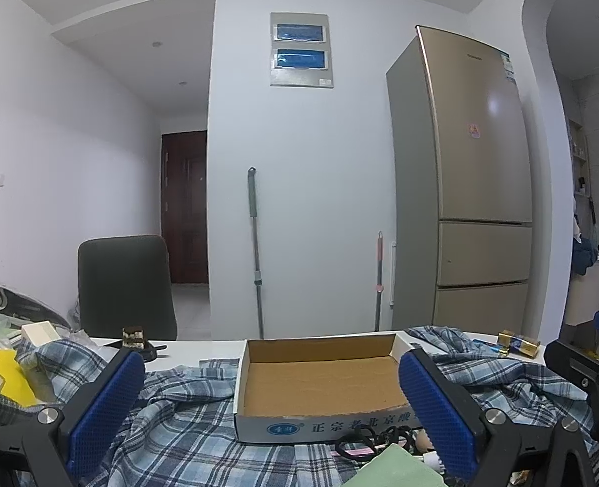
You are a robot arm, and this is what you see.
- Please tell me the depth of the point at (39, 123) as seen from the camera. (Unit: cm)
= 141.1
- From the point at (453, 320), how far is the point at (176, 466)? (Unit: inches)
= 45.1
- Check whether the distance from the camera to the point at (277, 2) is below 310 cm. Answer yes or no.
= Yes
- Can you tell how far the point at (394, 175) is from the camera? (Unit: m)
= 1.530
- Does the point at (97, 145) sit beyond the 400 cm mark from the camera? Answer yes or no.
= No
